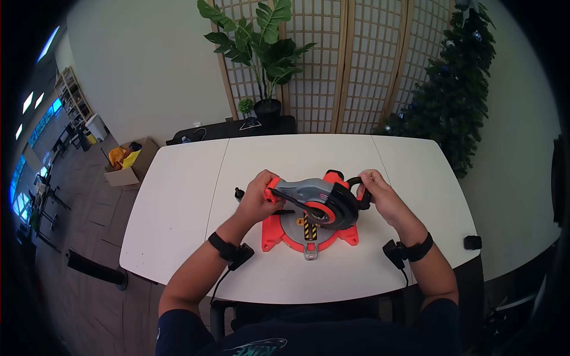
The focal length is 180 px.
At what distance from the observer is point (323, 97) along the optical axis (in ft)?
3.899

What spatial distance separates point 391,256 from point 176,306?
447 mm

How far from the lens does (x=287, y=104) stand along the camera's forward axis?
4.019 ft

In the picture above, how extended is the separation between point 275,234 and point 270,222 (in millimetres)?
34

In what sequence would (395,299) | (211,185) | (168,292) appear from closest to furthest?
(168,292) < (395,299) < (211,185)

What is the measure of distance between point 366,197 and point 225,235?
28.5 centimetres

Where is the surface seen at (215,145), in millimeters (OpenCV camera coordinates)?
(-303, -148, 702)

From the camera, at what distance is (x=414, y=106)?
2.761 feet

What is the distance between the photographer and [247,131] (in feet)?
3.827

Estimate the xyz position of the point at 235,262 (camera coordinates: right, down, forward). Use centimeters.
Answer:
(-12.1, 18.4, 36.8)

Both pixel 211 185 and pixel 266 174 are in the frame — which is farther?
pixel 211 185

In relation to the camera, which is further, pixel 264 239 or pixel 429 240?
pixel 264 239

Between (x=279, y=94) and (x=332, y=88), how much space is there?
1.227 ft

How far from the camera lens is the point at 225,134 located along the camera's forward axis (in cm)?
117.1

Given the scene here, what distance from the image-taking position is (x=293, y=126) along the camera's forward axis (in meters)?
1.295

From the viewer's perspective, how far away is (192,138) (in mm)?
1195

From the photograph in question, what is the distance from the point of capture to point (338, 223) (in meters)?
0.326

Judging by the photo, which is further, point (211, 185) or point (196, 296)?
point (211, 185)

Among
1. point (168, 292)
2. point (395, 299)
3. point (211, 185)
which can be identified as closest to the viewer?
point (168, 292)

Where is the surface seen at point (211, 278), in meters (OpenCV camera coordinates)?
(-0.154, 0.196, 0.304)

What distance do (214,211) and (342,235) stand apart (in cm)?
38.3

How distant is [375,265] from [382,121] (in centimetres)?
124.7

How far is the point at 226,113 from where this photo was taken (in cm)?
140.7
